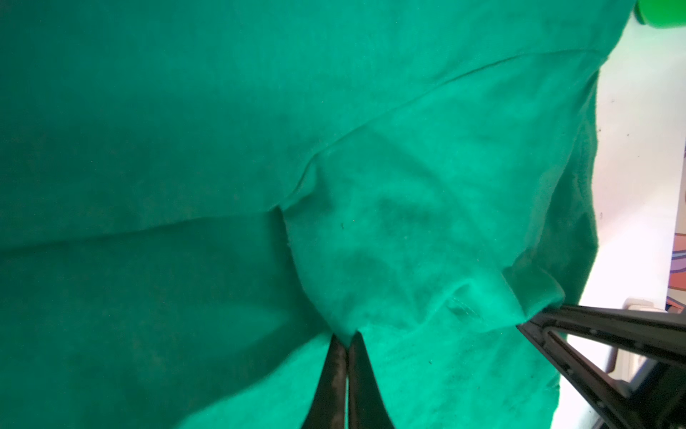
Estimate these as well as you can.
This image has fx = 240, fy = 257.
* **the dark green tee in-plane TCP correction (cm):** 2.2 left and 6.2 up
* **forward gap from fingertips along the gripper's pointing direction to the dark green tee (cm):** 1.7
